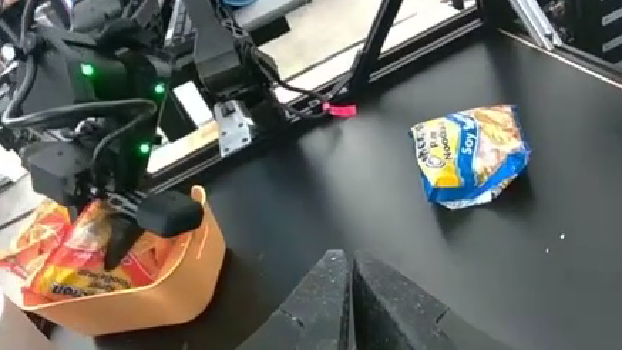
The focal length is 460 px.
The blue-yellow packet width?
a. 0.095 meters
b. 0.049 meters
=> a
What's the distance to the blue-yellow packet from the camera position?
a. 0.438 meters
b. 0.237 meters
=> a
